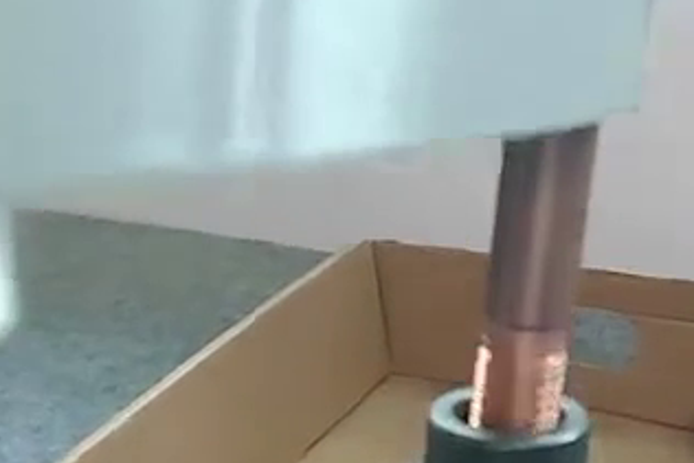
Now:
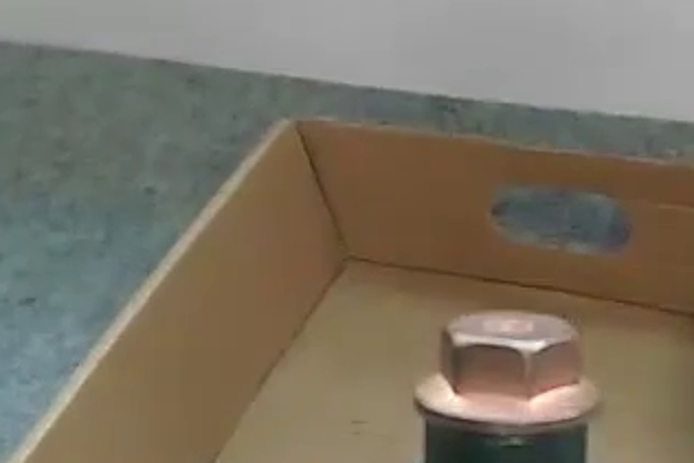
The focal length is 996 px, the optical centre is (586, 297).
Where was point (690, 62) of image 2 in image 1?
out of view
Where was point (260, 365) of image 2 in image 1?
[309, 434]
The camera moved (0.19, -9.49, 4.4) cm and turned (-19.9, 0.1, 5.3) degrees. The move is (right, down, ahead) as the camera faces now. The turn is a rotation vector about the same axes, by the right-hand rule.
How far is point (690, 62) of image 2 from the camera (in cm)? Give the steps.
In image 1: out of view, so can't triangulate
Depth ≈ 39.7 cm
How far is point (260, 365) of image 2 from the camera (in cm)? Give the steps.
In image 1: (309, 434)
Lens distortion: small
Corrected for the turn = (309, 434) rotated by (19.9, -0.1, -5.3) degrees = (302, 110)
Parallax in y = 110 − 365 = -255 px
Pixels from centre = 110 − 297 = -187 px
Depth = (focal length × move down − pixels from centre × move ahead) / parallax = (996 × (-9.49) − (-187) × 4.4) / (-255) = (-9452.04 − (-822.8)) / (-255) = -8629.24 / (-255) = 33.8 cm
